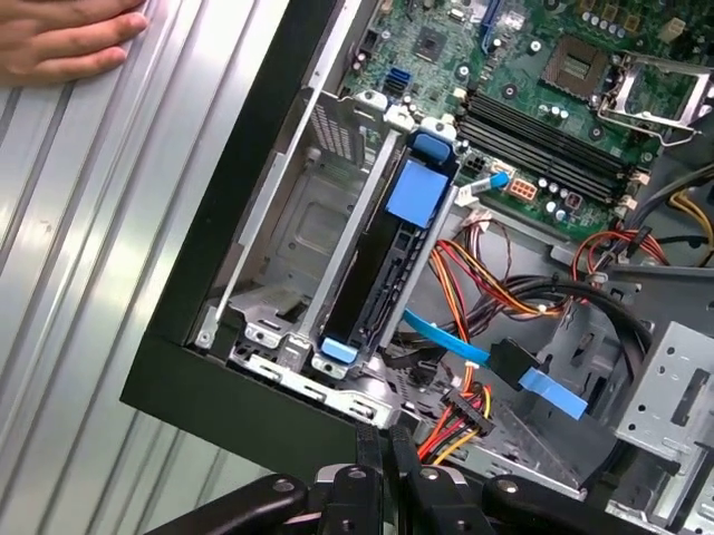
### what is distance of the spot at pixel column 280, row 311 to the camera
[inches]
Close to 10.0 inches.

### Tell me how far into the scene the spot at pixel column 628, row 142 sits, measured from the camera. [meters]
0.340 meters from the camera.

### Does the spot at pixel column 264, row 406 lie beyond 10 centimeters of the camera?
Yes.

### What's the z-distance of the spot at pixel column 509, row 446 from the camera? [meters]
Close to 0.251 meters.

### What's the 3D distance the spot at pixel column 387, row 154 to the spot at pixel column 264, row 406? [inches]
About 5.1 inches, straight-line.

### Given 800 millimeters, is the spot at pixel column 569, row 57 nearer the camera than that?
Yes.

